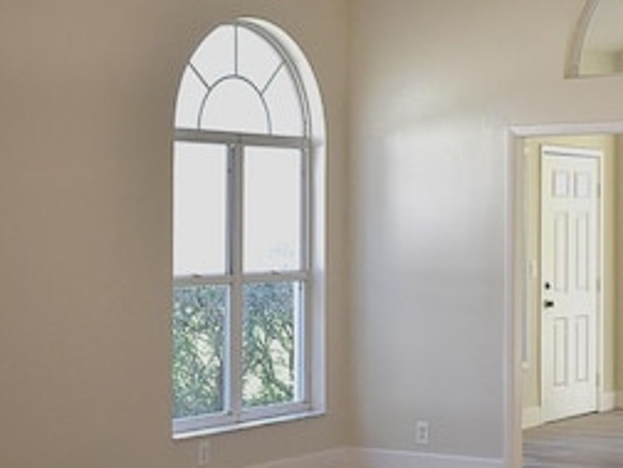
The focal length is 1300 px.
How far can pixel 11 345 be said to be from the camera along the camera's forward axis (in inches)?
255

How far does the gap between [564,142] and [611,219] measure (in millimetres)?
1066

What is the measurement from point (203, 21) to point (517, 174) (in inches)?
80.1

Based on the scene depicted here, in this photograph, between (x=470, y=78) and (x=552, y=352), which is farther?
(x=552, y=352)

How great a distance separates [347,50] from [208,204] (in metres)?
1.49

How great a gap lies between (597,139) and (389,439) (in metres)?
3.60

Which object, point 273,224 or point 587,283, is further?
point 587,283

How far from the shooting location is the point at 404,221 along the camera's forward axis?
26.8ft

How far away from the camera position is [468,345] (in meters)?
7.84

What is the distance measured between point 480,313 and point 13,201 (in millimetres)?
2823

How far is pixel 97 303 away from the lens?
687cm

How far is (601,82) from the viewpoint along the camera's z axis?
7320 mm

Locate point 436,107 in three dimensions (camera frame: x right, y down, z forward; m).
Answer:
(0.77, -0.78, 8.03)

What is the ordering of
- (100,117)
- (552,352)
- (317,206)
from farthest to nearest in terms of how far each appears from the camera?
(552,352) > (317,206) > (100,117)

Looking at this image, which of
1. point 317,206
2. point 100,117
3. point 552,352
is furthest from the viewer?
point 552,352

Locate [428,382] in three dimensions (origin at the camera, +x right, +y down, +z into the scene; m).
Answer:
(0.72, 0.91, 8.01)

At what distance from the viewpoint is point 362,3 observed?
8.35 metres

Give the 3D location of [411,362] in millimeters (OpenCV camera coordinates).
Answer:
(622, 799, 8095)

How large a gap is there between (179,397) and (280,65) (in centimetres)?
213

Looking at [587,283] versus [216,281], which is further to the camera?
[587,283]

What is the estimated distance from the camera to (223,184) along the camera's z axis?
25.5 ft

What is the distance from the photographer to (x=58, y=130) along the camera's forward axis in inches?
263

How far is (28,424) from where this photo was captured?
6550 millimetres
